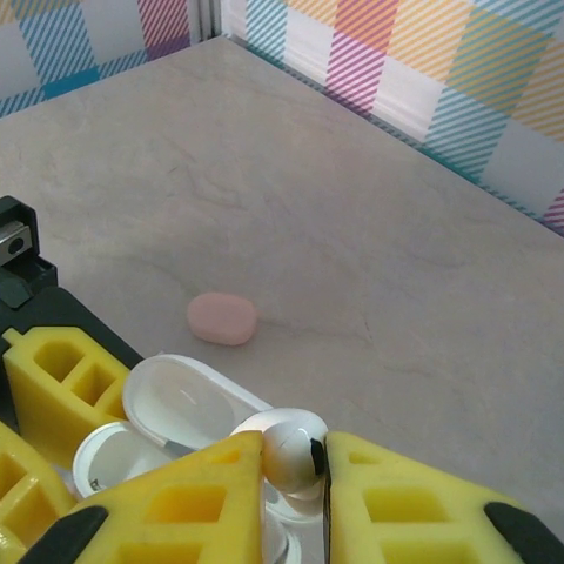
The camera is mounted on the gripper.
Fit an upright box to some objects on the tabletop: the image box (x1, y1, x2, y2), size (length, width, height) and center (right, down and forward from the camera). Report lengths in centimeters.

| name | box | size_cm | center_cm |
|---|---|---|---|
| pink soap bar | [187, 293, 257, 345] | [5.8, 3.9, 2.5] | [-5.2, 3.7, 40.4] |

